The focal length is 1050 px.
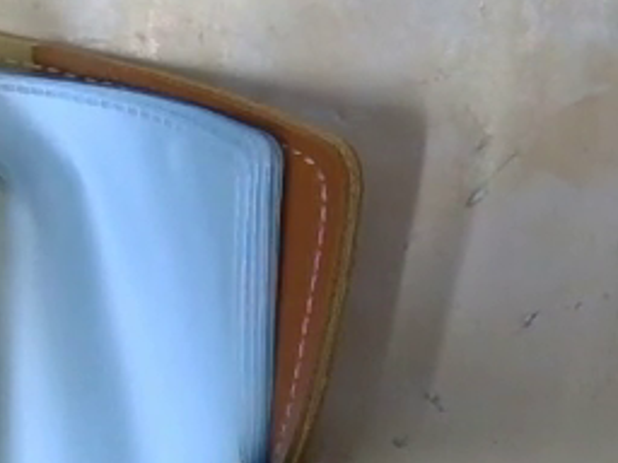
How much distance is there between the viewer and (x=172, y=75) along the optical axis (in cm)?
14.3

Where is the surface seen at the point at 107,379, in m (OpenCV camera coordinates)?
(-0.030, 0.022, 0.152)

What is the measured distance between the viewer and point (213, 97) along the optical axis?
14.0 cm

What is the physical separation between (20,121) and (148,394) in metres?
0.04

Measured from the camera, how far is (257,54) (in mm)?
140

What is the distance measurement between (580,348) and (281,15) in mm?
57

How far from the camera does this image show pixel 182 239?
0.454ft

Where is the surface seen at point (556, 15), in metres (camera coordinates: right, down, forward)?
(0.029, -0.025, 0.124)

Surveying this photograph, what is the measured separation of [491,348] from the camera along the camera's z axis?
0.451ft

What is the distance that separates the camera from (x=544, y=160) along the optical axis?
0.13 m

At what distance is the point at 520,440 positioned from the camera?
0.14 metres

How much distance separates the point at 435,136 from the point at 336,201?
0.60 inches

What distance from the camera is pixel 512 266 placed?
0.438 ft

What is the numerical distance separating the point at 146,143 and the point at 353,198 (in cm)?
2.9

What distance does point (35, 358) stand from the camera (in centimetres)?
15.6

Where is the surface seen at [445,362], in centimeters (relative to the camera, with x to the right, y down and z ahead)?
(1.8, 1.8, 14.0)
